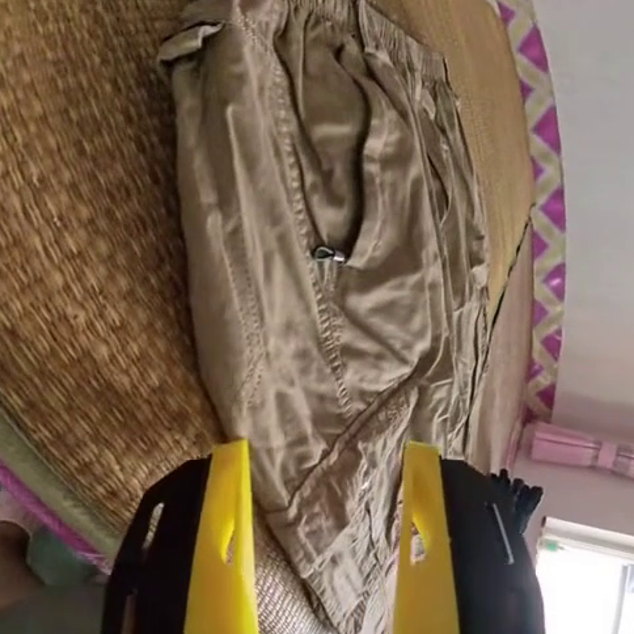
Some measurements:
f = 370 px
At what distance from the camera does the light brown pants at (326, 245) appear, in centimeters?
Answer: 22.8 cm
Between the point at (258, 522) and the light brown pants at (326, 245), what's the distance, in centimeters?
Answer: 16.7 cm
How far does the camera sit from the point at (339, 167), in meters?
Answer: 0.226 m
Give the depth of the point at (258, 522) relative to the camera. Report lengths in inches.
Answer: 7.3 in
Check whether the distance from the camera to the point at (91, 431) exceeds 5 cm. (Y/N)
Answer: Y
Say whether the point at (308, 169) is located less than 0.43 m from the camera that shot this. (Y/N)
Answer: Y
